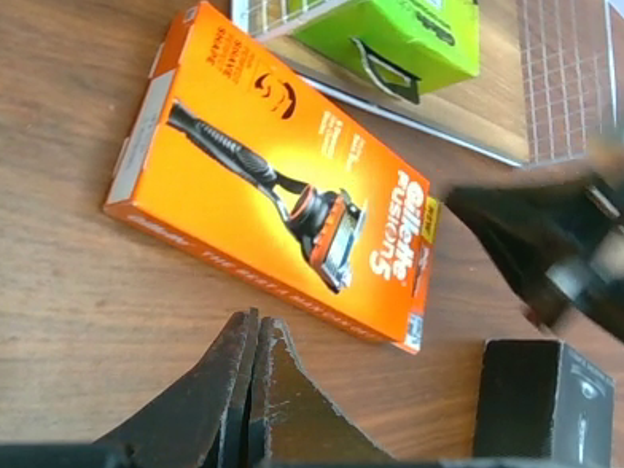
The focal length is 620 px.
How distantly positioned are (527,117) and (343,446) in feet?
1.671

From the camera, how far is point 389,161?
345mm

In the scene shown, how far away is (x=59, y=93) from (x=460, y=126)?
11.59 inches

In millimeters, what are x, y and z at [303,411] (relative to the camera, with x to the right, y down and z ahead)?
(-1, 25, 89)

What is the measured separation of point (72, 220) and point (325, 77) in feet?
0.552

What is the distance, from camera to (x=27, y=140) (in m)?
0.224

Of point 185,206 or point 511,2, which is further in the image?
point 511,2

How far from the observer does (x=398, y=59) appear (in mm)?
323

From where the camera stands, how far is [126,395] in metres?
0.240

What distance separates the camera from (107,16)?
0.254 metres

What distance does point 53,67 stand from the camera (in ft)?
0.769

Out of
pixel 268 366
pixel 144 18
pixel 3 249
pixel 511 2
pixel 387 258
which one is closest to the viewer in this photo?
pixel 268 366

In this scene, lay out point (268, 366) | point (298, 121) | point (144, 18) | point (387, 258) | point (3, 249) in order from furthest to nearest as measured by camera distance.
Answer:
point (387, 258) > point (298, 121) > point (144, 18) > point (3, 249) > point (268, 366)

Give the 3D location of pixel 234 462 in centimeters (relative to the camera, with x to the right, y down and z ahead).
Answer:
(-0.9, 2.8, 7.6)

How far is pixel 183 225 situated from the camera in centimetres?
24.3

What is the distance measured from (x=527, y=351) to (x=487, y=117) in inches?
6.98

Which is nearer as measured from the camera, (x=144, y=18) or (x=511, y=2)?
(x=144, y=18)

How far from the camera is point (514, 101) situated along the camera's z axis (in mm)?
513

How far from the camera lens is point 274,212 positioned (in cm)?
27.9

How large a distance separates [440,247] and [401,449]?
0.132m

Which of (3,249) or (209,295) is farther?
(209,295)

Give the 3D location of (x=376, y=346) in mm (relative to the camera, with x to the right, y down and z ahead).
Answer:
(36, 64, 356)

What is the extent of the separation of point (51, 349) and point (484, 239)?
25.6cm
